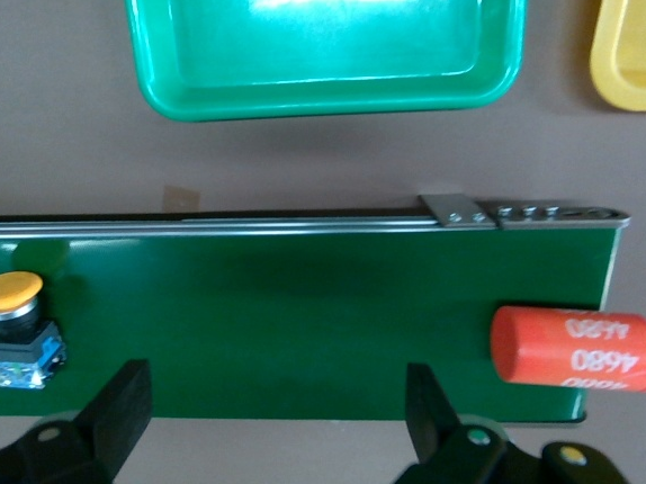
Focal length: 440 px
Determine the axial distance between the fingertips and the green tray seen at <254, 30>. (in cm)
Approx. 16.0cm.

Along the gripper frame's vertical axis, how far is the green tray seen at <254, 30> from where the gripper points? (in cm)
The gripper should go 17.1cm up.

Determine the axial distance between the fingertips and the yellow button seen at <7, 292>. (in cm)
Approx. 11.7cm.

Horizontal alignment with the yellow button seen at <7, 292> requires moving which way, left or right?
From what I can see, left.

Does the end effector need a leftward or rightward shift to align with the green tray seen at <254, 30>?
The green tray seen at <254, 30>? left.

